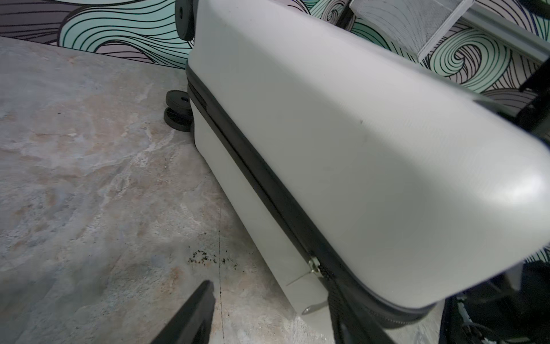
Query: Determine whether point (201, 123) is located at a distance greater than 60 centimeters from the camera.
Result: no
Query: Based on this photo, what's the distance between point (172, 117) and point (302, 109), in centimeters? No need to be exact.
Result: about 28 centimeters
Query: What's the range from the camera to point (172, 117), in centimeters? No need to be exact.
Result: about 32 centimeters
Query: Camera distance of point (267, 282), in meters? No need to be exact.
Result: about 0.24 meters
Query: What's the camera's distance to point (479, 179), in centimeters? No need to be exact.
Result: about 7 centimeters
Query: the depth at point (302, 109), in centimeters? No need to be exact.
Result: about 12 centimeters
